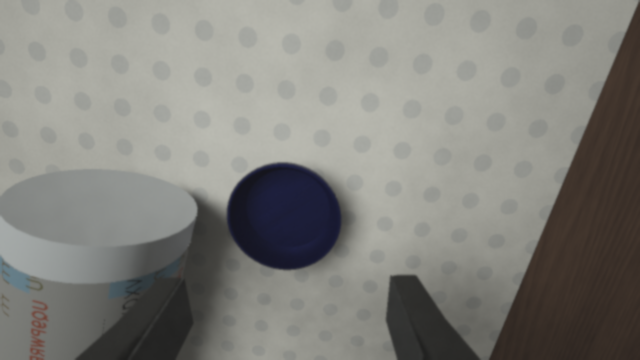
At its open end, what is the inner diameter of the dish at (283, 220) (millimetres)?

52

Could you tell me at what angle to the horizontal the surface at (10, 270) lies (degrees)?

17

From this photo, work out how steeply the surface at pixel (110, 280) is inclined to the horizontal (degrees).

38

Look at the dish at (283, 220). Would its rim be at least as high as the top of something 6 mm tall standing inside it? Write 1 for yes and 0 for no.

1

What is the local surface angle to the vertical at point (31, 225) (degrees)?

0

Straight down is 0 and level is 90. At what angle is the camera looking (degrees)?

17

